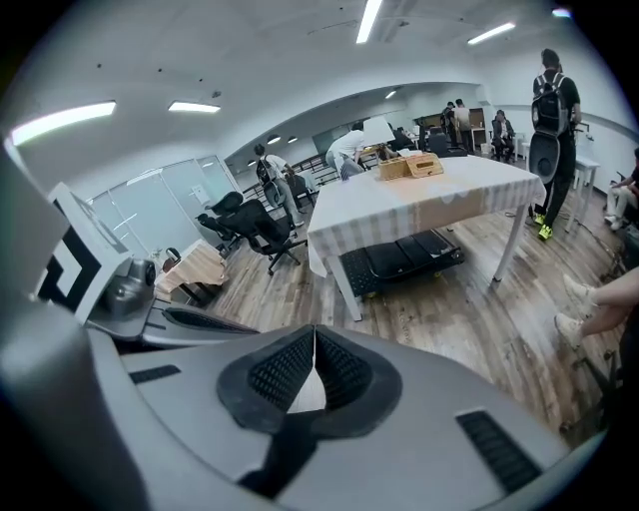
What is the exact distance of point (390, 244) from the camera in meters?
1.208

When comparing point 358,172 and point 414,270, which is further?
point 358,172

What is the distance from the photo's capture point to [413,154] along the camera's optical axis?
665 mm

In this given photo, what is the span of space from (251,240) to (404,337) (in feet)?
5.340

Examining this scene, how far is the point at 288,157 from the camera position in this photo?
4222 mm

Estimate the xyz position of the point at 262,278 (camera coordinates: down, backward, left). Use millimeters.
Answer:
(343, -1875, 717)

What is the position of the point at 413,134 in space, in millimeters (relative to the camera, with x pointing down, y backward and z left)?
(-2908, -2747, -2368)

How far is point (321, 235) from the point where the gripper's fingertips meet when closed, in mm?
486

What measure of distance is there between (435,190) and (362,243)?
367 mm

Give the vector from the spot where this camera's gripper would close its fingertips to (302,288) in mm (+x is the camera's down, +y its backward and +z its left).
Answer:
(306, -1347, 143)

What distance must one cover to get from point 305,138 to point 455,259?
4835 millimetres

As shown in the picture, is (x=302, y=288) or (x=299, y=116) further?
(x=299, y=116)

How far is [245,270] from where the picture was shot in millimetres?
2238

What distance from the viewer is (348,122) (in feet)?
11.704

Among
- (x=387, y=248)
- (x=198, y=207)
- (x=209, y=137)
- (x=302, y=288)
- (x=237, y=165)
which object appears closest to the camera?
(x=387, y=248)

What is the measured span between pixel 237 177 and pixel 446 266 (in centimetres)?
567.1

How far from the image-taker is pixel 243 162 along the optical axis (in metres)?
4.210

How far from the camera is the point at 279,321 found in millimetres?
1227

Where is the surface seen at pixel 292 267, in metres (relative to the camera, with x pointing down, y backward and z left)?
(0.186, -1.795, 0.305)

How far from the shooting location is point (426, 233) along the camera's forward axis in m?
1.117

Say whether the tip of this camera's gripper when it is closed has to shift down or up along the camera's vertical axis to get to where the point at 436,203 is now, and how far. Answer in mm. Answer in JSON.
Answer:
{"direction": "up", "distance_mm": 232}

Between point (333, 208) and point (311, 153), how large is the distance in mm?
4537

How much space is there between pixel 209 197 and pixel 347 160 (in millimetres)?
3358

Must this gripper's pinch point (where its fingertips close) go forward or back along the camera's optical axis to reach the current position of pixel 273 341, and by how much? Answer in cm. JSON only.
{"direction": "back", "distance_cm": 3.1}

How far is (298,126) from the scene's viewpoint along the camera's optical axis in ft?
11.963

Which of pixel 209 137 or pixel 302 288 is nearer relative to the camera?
pixel 302 288

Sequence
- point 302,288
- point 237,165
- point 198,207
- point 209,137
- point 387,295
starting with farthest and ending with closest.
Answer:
1. point 237,165
2. point 209,137
3. point 198,207
4. point 302,288
5. point 387,295
